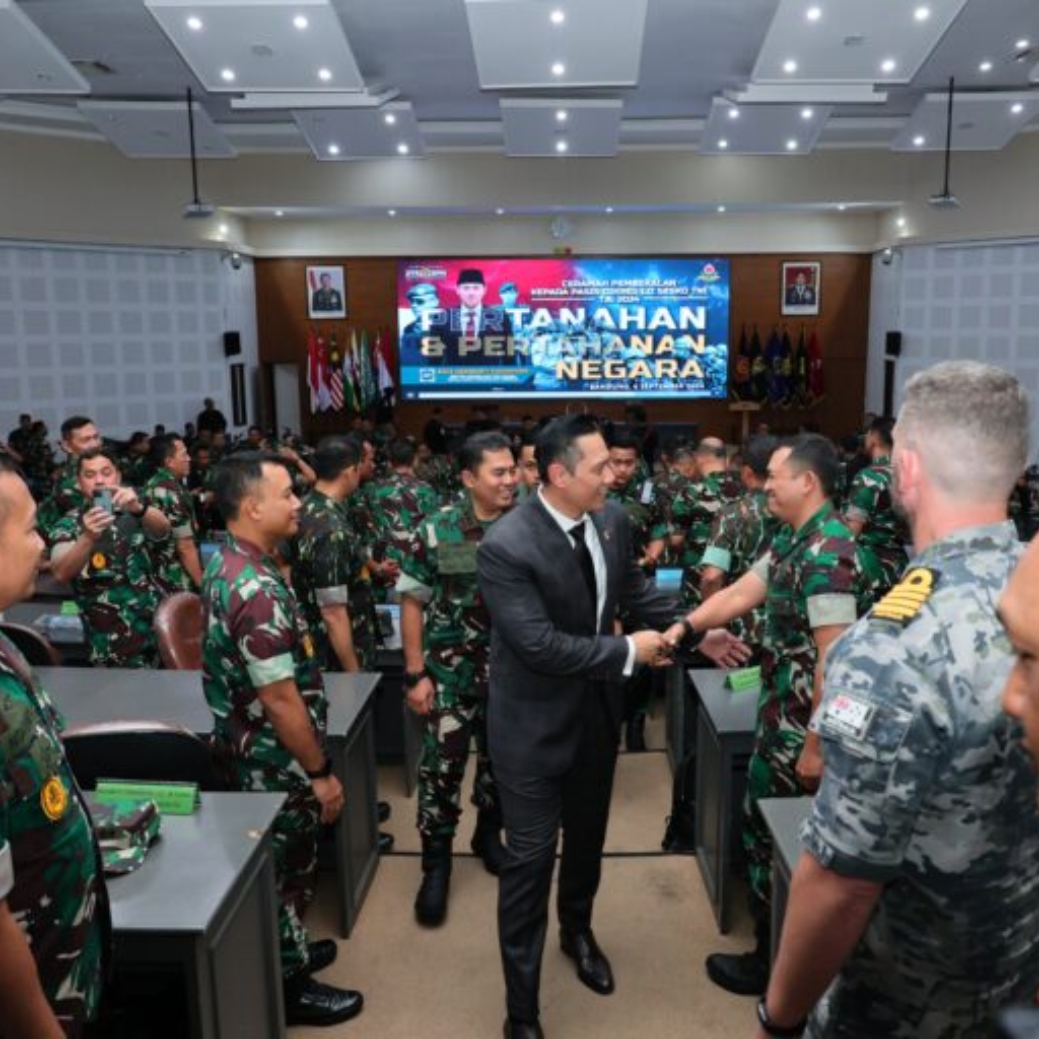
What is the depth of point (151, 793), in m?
2.480
